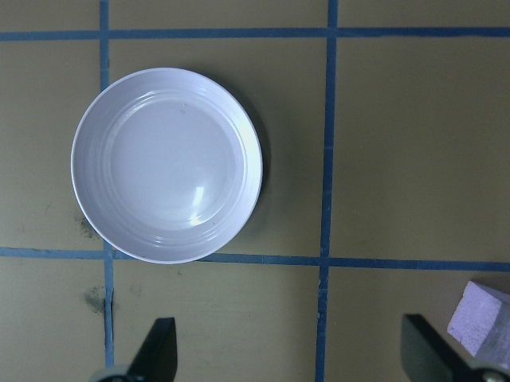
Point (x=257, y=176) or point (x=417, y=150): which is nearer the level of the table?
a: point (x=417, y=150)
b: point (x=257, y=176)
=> a
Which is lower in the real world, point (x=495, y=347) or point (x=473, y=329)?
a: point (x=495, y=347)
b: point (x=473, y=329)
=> b
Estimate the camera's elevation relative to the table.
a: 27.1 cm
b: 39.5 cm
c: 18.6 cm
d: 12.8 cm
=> b
